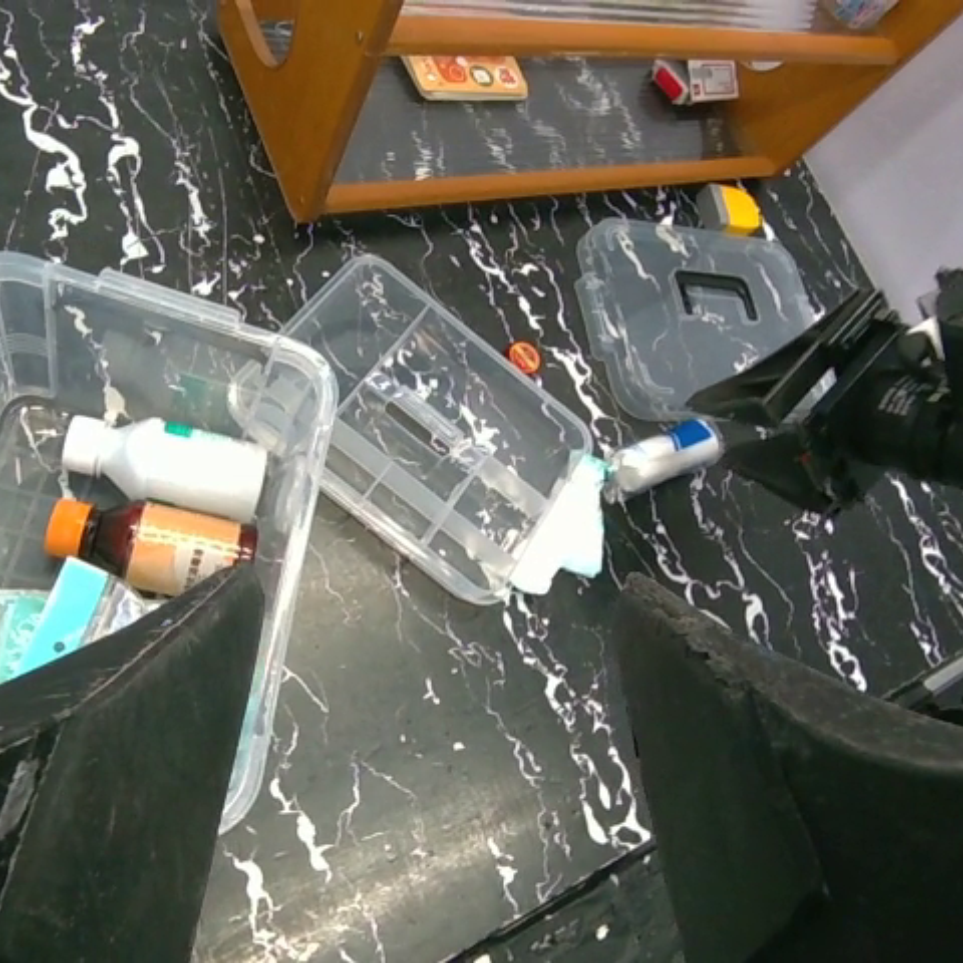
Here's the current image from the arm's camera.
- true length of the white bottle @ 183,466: 101 millimetres
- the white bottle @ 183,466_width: 38 millimetres
